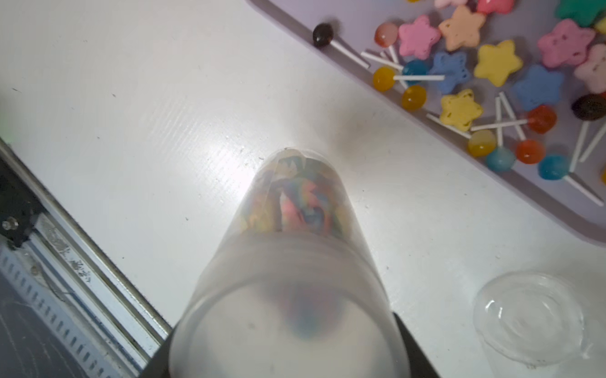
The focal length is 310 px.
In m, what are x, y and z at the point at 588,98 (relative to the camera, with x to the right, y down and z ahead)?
(0.156, -0.047, 0.179)

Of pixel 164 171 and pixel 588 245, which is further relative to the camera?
pixel 164 171

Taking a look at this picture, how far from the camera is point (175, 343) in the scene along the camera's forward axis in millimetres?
73

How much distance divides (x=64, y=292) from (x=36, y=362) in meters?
0.111

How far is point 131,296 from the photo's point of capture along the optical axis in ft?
0.967

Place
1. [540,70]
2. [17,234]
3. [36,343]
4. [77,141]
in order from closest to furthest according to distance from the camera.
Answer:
[540,70], [77,141], [17,234], [36,343]

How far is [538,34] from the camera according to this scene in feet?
0.582

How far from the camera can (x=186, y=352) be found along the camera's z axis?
72 millimetres

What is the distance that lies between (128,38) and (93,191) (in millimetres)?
138

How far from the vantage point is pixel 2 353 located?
14.07 inches

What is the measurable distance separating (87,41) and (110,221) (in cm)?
15.3

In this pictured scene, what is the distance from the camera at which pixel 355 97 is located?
0.209 meters

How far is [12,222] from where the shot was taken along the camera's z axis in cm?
29.1

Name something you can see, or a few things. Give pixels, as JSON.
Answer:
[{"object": "swirled candies", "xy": [300, 197]}, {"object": "jar", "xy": [292, 273]}]

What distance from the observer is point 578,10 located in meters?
0.168

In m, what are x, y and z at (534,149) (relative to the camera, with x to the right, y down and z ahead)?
(0.135, -0.023, 0.191)

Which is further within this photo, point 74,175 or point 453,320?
point 74,175

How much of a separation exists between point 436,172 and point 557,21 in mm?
99
